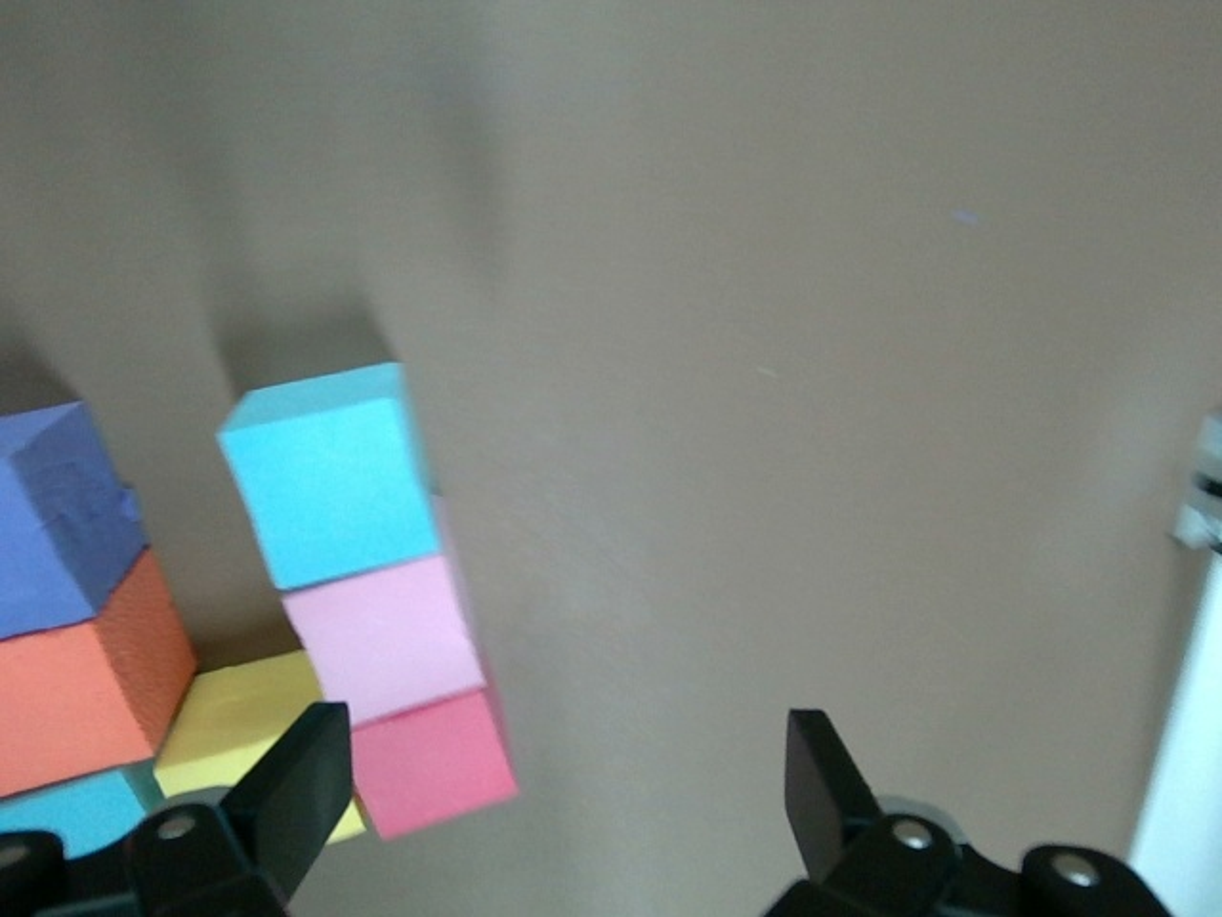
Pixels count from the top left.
To get to the light blue block at <325, 453>, what vertical direction in the photo does the pink block at <384, 635> need to move in?
=> up
Is the pink block at <384, 635> over 0.043 m wide?
=> Yes
Right or left: which way would the light blue block at <325, 453> need to move to be horizontally centred in the frame?
=> right
